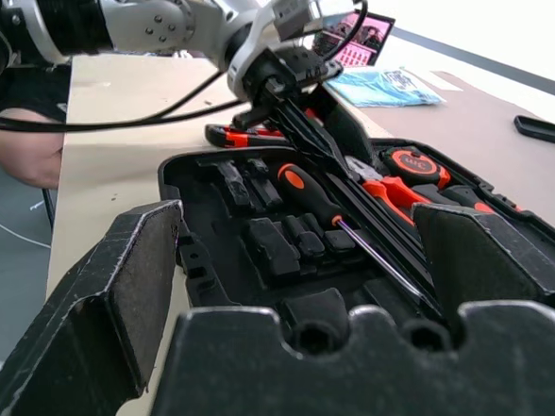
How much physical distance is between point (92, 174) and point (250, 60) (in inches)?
6.42

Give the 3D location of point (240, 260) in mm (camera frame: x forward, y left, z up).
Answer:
(244, 24, -34)

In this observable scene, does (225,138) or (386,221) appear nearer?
(386,221)

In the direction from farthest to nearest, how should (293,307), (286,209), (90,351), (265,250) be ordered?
(286,209) → (265,250) → (293,307) → (90,351)

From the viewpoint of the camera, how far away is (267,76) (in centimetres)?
28.9

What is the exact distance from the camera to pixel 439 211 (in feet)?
0.29

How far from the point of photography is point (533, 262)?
2.48 inches

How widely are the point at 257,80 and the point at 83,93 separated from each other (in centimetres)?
27.3

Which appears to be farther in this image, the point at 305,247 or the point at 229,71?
the point at 229,71

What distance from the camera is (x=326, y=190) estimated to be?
0.30 meters

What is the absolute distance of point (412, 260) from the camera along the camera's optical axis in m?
0.24

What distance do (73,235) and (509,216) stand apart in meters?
0.34

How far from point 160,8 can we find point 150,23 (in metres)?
0.01

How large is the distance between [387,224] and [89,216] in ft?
0.71

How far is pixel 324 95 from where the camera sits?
1.077ft

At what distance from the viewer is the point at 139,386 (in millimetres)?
69

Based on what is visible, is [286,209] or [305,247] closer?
[305,247]

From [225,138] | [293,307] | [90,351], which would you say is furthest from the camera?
[225,138]

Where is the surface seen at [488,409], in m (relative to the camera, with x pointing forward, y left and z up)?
(0.040, -0.023, -0.022)

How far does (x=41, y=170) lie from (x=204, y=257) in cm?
76.6

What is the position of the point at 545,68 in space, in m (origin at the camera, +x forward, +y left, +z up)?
(0.825, -0.595, 0.311)

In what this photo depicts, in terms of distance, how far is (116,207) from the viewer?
0.29m

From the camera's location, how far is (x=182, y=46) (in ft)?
0.96
